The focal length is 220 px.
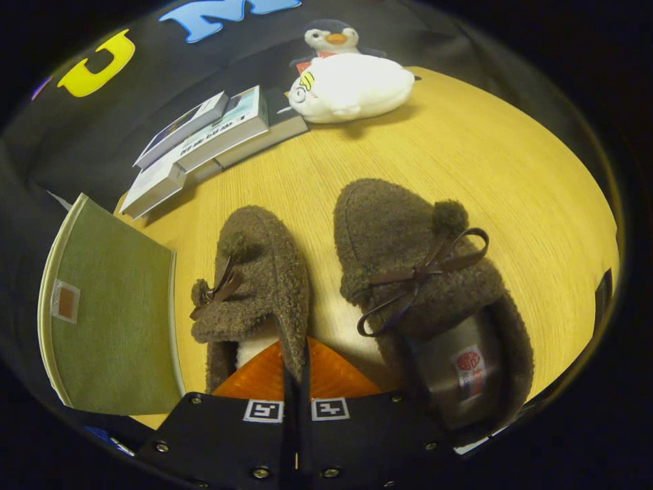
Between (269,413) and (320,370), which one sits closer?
(269,413)

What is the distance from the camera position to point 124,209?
279 millimetres

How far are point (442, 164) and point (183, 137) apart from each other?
435mm

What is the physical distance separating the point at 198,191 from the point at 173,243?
0.111 m

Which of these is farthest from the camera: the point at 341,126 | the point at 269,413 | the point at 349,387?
the point at 341,126

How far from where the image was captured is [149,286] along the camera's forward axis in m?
0.200

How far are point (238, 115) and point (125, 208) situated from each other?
279mm

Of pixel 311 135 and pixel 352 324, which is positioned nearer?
pixel 352 324

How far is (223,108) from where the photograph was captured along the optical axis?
32.5cm

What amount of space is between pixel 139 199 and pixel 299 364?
0.393m

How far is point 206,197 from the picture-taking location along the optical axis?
0.310 metres

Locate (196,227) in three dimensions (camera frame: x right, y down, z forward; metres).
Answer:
(-0.190, -0.031, 0.288)

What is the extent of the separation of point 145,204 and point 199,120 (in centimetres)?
20.4

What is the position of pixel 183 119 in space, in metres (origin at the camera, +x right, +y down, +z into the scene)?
(-0.299, -0.328, 0.342)

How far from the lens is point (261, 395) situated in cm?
7.3

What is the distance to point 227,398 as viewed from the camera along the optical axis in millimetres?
60

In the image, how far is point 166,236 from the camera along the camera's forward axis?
1.003 ft

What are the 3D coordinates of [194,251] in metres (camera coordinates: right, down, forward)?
(-0.178, 0.009, 0.266)

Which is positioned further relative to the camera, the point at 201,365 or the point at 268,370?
the point at 201,365

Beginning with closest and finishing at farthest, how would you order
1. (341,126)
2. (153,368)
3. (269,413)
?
(269,413) → (153,368) → (341,126)

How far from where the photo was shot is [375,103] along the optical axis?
235 millimetres

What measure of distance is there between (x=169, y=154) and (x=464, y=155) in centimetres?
47.8

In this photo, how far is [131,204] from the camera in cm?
28.0
